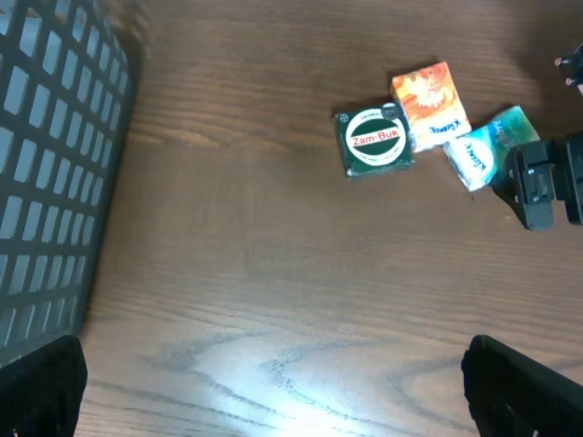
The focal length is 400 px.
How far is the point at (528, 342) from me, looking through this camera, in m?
0.376 m.
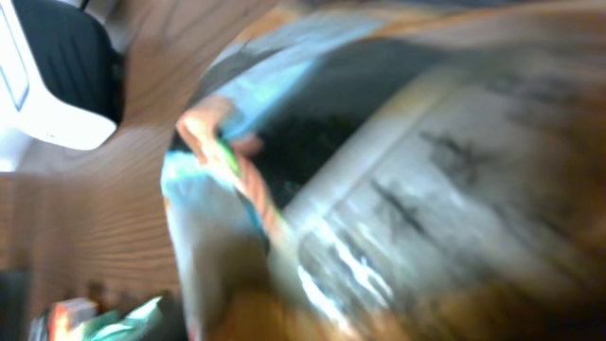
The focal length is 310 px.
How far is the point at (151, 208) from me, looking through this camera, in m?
0.218 m.
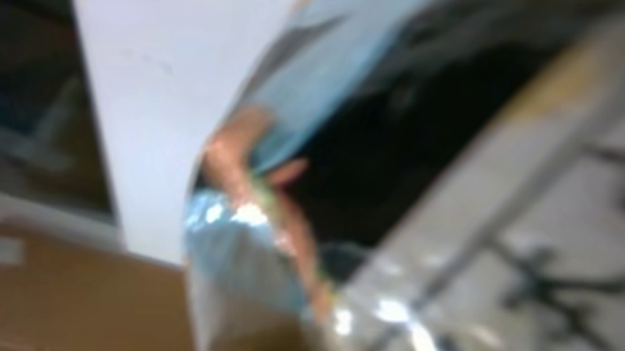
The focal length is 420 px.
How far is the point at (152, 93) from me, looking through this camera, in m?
0.377 m.
